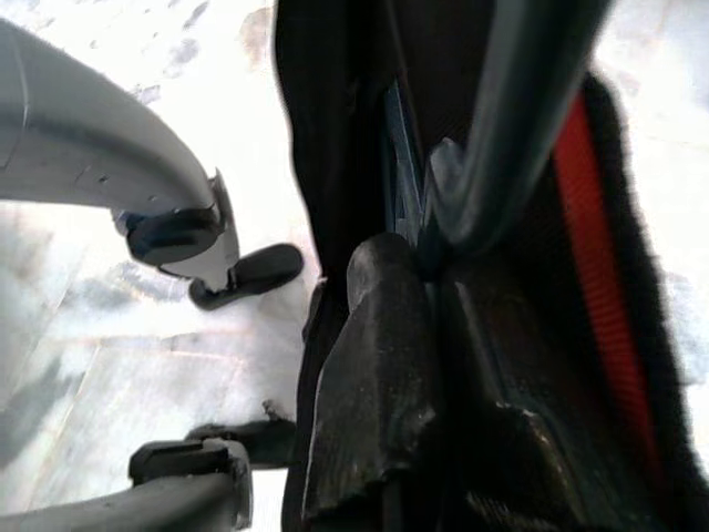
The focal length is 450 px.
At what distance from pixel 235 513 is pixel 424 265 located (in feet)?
1.375

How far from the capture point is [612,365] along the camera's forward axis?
64mm

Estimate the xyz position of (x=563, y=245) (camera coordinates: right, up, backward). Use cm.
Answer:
(3.2, 0.2, -6.9)

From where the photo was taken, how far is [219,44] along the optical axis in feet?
2.990

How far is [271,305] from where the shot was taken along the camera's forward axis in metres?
0.761

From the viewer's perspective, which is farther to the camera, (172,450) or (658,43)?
(658,43)

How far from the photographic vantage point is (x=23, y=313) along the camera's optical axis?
0.797 metres

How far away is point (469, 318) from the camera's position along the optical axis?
0.064 metres

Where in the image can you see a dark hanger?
[522, 123]

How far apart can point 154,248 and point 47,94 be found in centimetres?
18.4

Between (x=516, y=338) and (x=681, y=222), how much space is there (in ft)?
2.722

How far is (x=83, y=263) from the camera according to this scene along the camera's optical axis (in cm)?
81.0

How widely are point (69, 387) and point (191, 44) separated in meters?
0.695

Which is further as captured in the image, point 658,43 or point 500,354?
point 658,43

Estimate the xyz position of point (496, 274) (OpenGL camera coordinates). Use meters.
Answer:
(0.022, -0.002, -0.069)

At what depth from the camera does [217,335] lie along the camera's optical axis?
0.758m

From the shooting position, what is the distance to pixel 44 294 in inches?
31.61

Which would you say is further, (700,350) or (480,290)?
(700,350)
